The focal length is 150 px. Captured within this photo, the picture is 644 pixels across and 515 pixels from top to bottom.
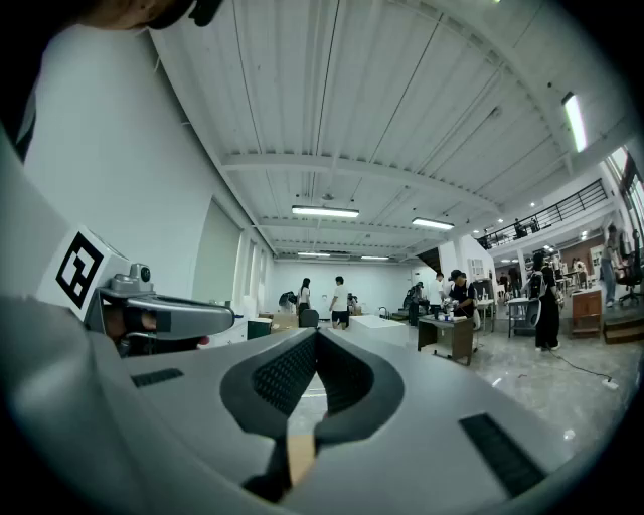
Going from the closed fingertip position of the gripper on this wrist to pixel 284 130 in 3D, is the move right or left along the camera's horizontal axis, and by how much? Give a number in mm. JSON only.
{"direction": "left", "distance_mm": 402}

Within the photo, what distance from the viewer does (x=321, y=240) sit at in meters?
4.78

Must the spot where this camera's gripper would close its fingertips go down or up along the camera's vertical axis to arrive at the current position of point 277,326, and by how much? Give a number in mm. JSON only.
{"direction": "down", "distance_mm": 1408}

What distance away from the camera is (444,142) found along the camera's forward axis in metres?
1.27

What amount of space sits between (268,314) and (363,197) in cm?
370.3

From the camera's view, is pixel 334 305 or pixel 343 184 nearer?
pixel 343 184

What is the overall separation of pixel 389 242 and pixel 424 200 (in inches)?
92.91

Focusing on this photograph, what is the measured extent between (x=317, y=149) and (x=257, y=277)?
3.54 meters

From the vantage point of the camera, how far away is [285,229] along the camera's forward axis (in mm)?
4064

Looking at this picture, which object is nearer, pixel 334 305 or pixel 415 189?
pixel 415 189

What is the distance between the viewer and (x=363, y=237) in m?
4.38

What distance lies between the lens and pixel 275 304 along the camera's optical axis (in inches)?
187.97

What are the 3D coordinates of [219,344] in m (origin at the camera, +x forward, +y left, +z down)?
(1.232, 1.025, 0.918)

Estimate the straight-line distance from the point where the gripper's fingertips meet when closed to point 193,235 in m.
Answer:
2.04

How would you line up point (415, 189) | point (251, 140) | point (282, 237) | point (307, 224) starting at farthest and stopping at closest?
point (282, 237), point (307, 224), point (415, 189), point (251, 140)

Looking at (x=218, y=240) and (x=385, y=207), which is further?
(x=385, y=207)

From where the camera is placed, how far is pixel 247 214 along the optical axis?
3.11 metres

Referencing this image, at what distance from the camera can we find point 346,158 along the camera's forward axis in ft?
5.79

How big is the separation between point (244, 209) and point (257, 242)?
128.8cm

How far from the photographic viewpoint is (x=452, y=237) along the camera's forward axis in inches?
139.42

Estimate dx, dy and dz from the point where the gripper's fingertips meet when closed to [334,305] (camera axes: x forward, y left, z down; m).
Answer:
(3.427, -0.335, 1.182)

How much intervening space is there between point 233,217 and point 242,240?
27.12 inches

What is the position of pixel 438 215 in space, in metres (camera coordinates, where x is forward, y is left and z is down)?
(2.910, -2.690, -0.883)

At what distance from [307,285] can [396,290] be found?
3322 millimetres

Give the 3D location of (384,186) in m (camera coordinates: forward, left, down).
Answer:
(2.241, -1.042, -1.104)

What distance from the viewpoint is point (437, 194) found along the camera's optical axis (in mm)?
2228

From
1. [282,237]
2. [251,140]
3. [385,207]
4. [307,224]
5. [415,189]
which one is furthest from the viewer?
[282,237]
